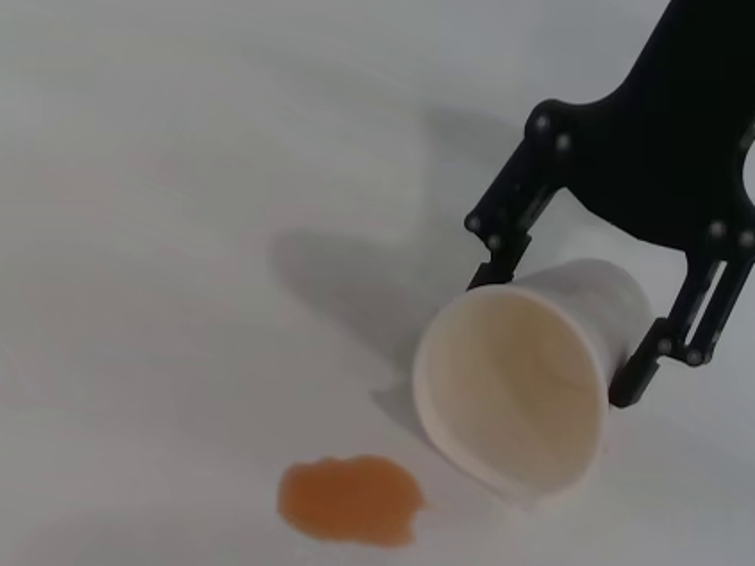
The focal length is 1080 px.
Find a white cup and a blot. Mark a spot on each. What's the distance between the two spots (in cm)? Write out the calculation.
White cup: at (518, 361), depth: about 38.7 cm
Blot: at (363, 499), depth: about 35.2 cm
Offset across the image: about 7.0 cm
Depth offset = 38.7 - 35.2 = 3.5 cm
Distance = sqrt(offset across the image^2 + depth offset^2) = sqrt(7.0^2 + 3.5^2) = 7.8 cm
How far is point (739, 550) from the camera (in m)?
0.389
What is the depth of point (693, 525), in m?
0.391
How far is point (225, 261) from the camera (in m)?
0.423
